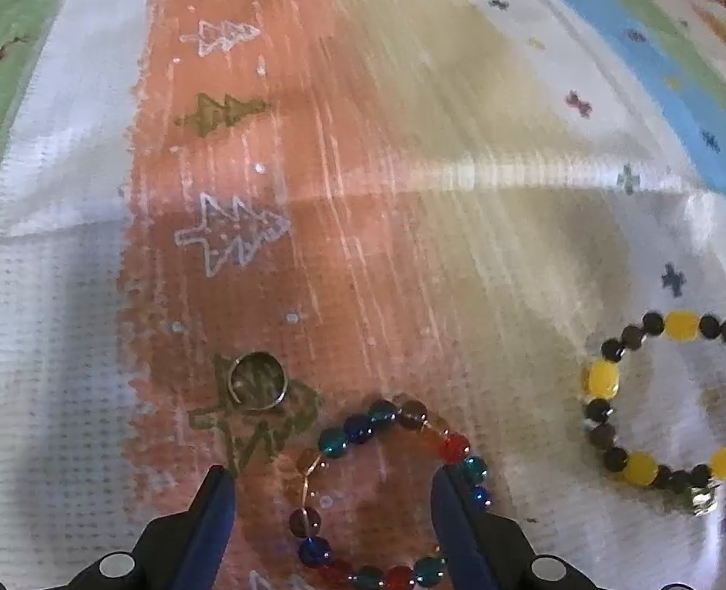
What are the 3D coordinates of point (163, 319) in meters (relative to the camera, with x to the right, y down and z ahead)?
(-0.067, 0.007, 0.149)

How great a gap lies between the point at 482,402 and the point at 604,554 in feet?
0.244

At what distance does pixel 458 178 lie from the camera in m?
0.195

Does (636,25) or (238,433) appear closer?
(238,433)

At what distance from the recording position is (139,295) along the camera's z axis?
151mm

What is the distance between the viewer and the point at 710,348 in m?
0.179

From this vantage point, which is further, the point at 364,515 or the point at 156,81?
the point at 156,81

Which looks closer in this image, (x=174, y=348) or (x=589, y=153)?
(x=174, y=348)

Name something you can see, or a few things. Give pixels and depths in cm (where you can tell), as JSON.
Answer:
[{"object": "striped cloth", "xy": [401, 160], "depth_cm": 19.4}, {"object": "small metal ring", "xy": [256, 380]}]

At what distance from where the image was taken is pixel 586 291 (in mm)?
180

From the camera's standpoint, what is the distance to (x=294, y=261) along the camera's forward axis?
0.167 metres

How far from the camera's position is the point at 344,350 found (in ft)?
0.510

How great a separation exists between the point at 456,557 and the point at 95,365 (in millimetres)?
123

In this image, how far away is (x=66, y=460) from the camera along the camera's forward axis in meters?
0.119

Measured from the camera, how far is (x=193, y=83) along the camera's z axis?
0.661ft

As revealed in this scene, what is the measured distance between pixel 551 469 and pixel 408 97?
0.174 m

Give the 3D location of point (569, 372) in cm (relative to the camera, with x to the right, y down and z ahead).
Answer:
(7.8, 2.7, 16.4)

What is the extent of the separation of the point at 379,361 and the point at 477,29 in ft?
0.742
